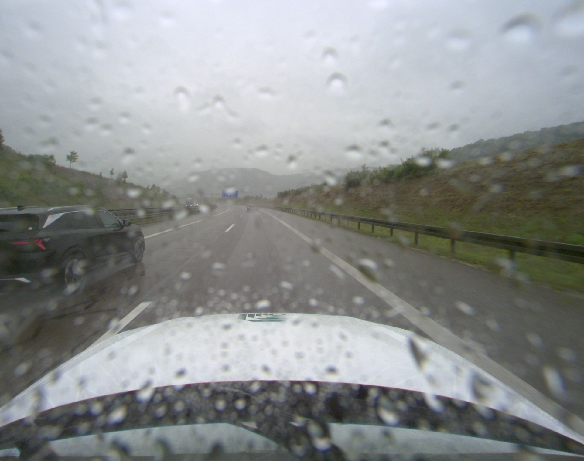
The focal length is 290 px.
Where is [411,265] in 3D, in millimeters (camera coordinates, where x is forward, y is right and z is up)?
(7479, 2770, -772)

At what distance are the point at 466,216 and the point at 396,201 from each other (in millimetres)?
9370

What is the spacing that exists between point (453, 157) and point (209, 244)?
73.6ft

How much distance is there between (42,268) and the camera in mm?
3767

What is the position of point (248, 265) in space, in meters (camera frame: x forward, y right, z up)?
(7.20, -1.09, -0.83)

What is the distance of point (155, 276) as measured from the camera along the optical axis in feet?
19.8

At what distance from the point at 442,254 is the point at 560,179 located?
27.3 feet

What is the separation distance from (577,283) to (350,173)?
39.1 meters

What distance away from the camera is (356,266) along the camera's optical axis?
287 inches

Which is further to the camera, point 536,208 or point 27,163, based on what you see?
point 27,163

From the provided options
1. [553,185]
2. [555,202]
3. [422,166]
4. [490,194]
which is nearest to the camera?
[555,202]

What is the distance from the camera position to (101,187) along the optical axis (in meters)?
69.1

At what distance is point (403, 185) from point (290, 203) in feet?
159

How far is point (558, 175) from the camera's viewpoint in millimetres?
13812

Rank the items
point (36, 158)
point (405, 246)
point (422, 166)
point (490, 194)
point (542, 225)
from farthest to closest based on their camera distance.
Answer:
point (36, 158), point (422, 166), point (490, 194), point (542, 225), point (405, 246)

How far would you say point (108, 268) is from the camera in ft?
18.3

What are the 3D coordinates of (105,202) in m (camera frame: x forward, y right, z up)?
(63.57, -43.55, 6.40)

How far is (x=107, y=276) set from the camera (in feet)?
18.9

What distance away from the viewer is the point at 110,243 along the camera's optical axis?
6.02 metres

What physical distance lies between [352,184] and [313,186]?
27576mm

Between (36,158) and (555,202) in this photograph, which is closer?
(555,202)

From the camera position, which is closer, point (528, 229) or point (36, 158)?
point (528, 229)

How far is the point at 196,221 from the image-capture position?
26.0 meters
